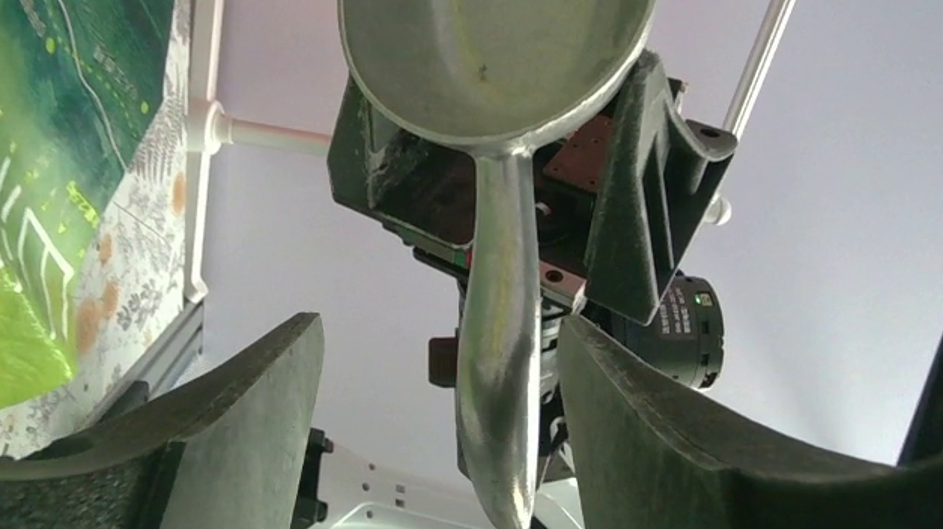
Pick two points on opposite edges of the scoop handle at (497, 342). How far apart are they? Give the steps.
True span ≈ 1.6 cm
Opposite edges: (458, 342), (538, 343)
Span in the image = √((538 - 458)² + (343 - 342)²) = 80 px
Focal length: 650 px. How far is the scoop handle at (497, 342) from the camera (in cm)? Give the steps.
Depth = focal length · true span / span in the image = 650 · 1.6 / 80 = 13.0 cm
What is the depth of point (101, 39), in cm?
22.9
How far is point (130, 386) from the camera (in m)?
0.510
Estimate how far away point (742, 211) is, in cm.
76.9
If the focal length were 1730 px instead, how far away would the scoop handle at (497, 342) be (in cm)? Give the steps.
Depth = focal length · true span / span in the image = 1730 · 1.6 / 80 = 34.6 cm
